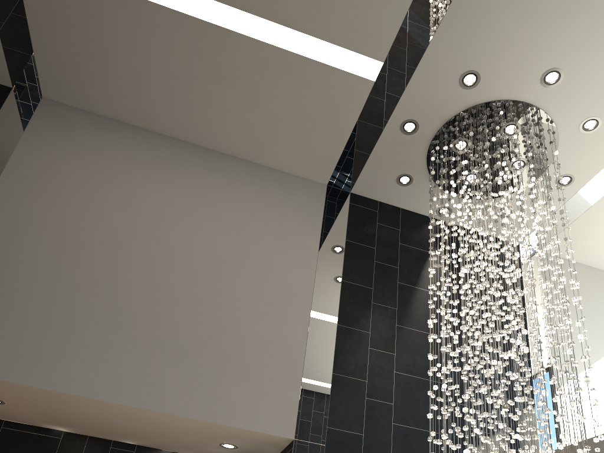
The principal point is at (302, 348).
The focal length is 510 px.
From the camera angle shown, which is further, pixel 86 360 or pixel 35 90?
pixel 35 90

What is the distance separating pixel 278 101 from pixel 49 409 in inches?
146

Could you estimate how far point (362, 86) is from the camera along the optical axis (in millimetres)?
4875

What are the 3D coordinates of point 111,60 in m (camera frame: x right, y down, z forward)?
(-1.85, -2.80, 4.94)

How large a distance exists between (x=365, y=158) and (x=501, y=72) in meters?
1.57

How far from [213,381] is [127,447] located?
1.52 meters

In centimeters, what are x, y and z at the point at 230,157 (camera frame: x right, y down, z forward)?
(-81, -219, 581)

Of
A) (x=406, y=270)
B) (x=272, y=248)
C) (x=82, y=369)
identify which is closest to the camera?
(x=82, y=369)

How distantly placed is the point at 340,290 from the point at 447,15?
260cm

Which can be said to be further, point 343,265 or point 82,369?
point 343,265

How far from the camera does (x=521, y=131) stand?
16.7ft

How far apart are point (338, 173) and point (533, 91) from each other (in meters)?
2.11

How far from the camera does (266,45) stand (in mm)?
4627

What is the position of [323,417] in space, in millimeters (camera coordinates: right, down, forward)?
(203, 652, 4788)

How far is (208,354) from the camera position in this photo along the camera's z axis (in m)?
4.73

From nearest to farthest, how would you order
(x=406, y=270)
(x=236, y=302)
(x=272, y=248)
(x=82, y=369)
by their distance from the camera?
(x=82, y=369), (x=236, y=302), (x=272, y=248), (x=406, y=270)

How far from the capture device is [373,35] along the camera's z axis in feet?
14.6

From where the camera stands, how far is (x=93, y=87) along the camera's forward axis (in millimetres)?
5231

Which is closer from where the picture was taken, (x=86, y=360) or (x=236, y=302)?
(x=86, y=360)

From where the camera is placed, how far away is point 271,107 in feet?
17.1

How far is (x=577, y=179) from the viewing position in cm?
555

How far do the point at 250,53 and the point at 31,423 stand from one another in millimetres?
4204

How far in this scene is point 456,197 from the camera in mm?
5986
